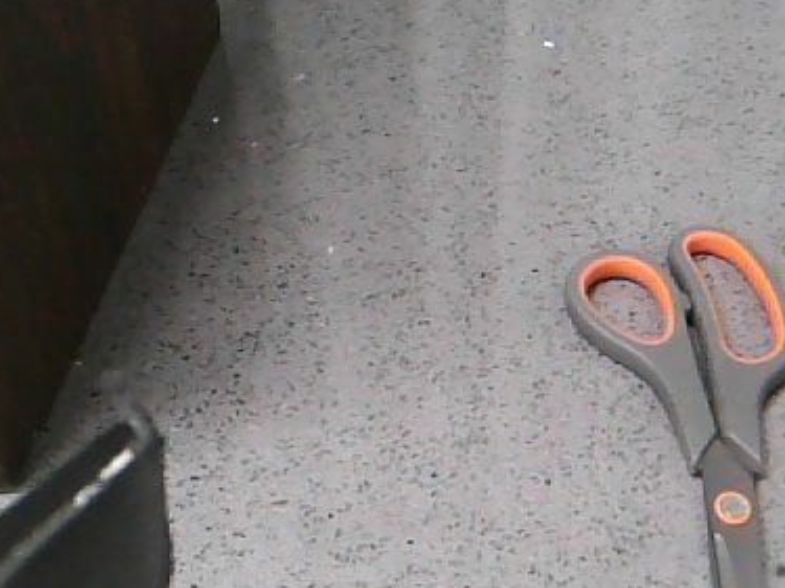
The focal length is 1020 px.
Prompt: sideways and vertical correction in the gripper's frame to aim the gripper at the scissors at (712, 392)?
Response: Right: 2.9 inches and down: 4.0 inches.

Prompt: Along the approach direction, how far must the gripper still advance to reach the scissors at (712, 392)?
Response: Roughly 7.6 inches.

